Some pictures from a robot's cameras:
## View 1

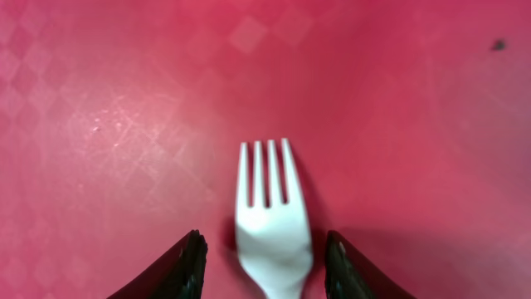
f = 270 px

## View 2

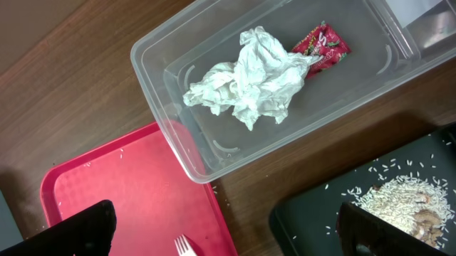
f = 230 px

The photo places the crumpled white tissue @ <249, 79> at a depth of 30 centimetres.
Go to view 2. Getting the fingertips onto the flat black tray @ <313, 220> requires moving 12 centimetres right, 18 centimetres down and 17 centimetres forward.
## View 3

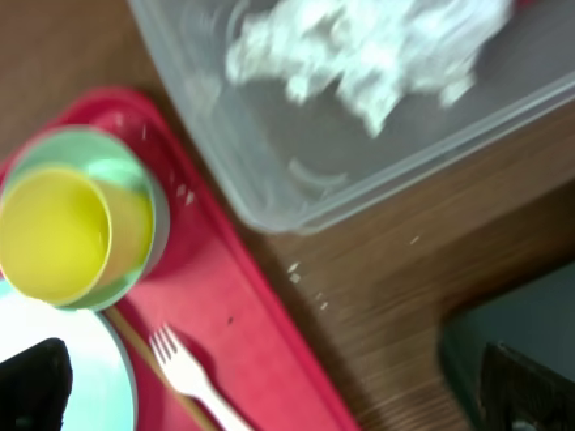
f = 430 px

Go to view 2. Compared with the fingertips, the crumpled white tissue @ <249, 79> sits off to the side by 3 centimetres right.
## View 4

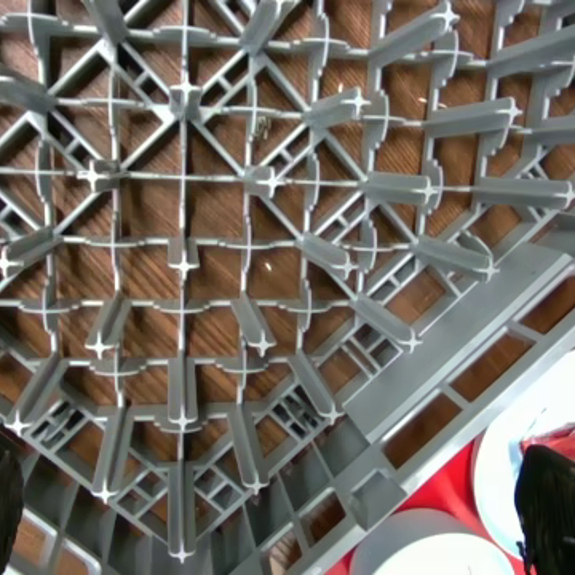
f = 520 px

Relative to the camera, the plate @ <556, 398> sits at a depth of 37 centimetres.
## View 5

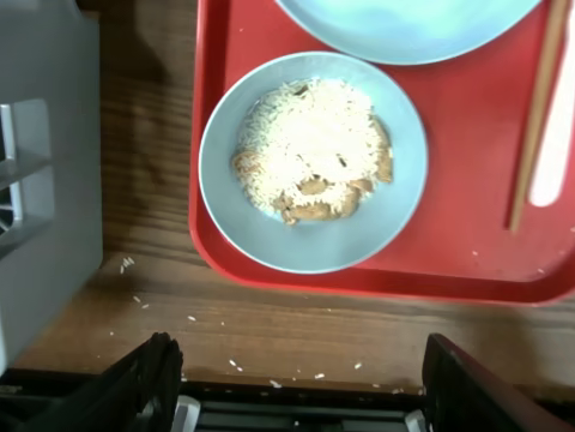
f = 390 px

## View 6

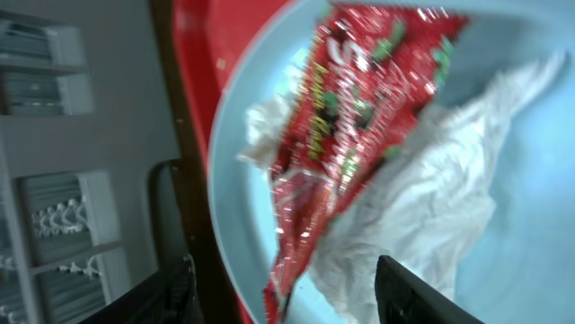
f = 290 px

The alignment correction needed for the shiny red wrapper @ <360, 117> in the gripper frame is 3 centimetres right and 4 centimetres up.
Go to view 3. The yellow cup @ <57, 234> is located 21 centimetres from the end effector's fingertips.
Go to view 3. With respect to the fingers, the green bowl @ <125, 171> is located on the left.
